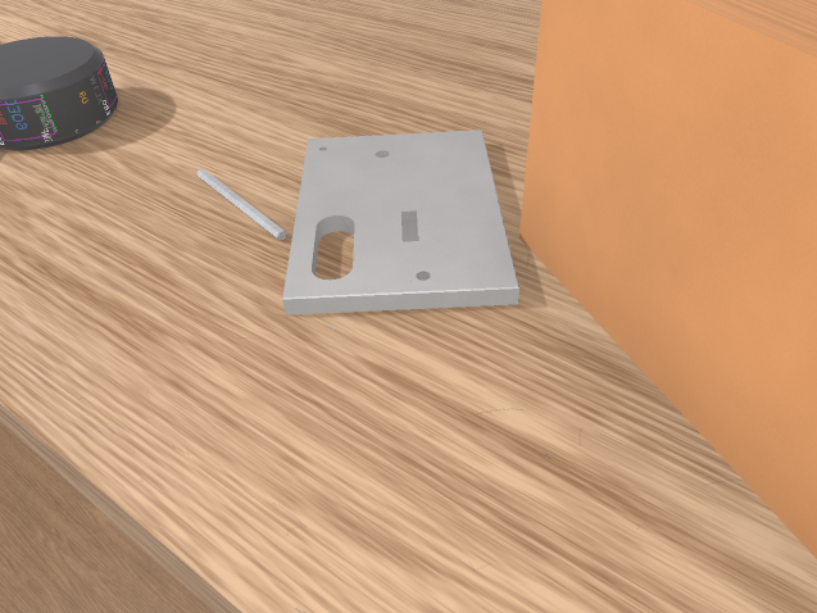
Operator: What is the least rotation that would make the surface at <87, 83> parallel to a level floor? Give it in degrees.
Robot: ~89°
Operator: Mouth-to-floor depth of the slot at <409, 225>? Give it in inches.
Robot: ~0.2 in
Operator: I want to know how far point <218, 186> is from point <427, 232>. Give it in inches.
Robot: ~4.5 in
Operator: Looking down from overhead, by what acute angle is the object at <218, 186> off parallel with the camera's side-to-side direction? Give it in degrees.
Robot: ~50°
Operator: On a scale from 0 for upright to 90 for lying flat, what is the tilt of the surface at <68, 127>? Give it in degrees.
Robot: ~0°
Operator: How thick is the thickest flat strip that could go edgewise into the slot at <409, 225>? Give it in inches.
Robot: ~0.3 in
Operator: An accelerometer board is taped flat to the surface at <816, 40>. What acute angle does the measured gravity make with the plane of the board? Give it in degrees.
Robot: ~90°
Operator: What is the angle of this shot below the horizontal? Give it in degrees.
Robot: ~40°
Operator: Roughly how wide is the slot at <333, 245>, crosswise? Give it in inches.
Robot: ~0.7 in
